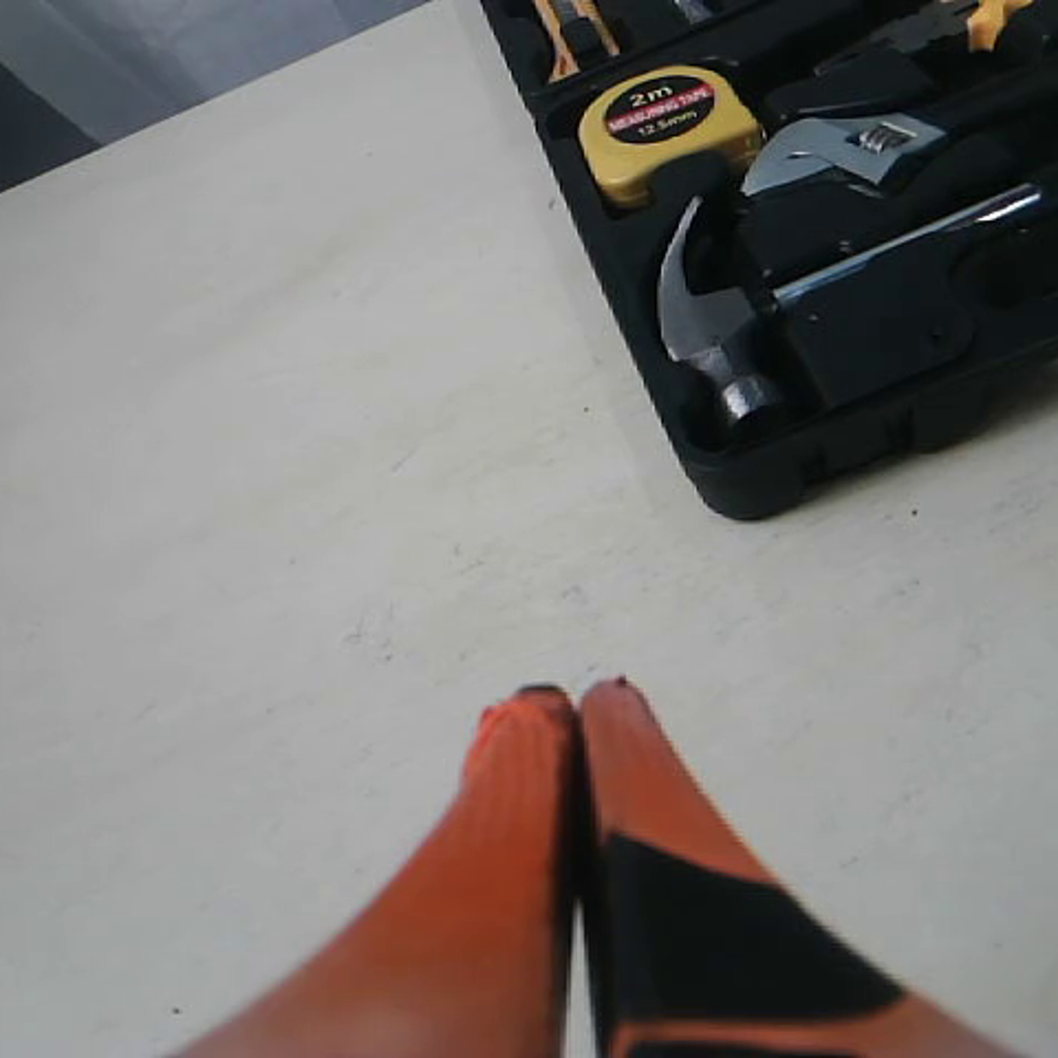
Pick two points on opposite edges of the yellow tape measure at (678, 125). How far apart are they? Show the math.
Physical span ≈ 5.7 cm
Edges: (587, 161), (741, 102)
Span in the image = √((741 - 587)² + (161 - 102)²) = 165 px
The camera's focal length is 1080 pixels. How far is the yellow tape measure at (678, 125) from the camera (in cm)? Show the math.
Depth = focal length · physical span / span in the image = 1080 · 5.7 / 165 = 37.3 cm
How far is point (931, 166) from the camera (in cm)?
33.1
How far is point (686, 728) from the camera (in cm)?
26.8
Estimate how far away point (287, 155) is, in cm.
53.9
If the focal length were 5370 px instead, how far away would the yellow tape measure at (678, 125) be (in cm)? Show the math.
Depth = focal length · physical span / span in the image = 5370 · 5.7 / 165 = 185.5 cm
